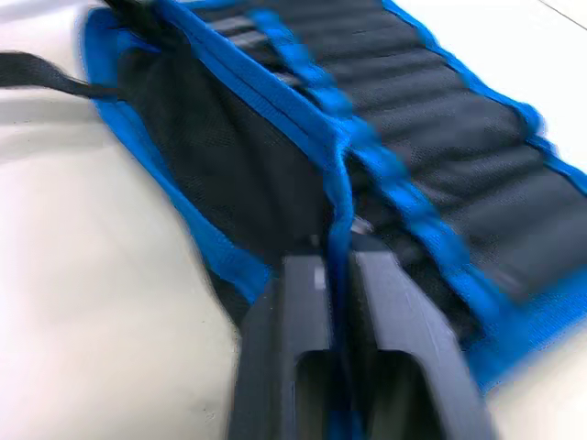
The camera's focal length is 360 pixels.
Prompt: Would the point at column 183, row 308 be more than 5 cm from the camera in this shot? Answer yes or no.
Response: Yes.

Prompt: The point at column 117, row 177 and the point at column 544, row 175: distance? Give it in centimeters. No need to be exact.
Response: The distance separating the point at column 117, row 177 and the point at column 544, row 175 is roughly 17 cm.

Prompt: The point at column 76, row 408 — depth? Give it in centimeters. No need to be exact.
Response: From the lens, the point at column 76, row 408 is about 9 cm away.

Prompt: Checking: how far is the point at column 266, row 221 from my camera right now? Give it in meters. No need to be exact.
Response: From the viewpoint of this photo, the point at column 266, row 221 is 0.11 m away.

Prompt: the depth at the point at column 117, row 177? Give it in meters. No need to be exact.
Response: The camera sees the point at column 117, row 177 at a depth of 0.13 m.

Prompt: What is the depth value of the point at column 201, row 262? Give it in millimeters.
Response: Along the camera's viewing axis, the point at column 201, row 262 is 118 mm out.

